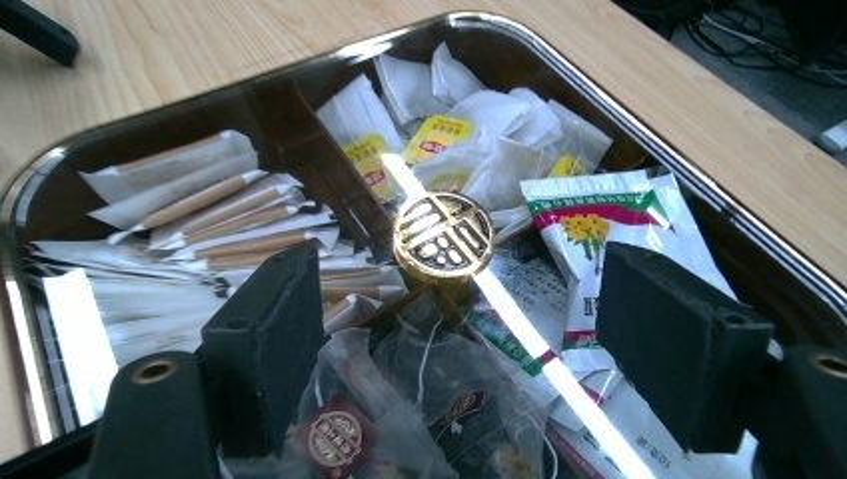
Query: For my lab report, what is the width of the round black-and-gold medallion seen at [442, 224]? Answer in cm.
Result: Approximately 3 cm.
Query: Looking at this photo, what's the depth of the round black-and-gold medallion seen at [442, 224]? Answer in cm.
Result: Roughly 14 cm from the viewpoint.
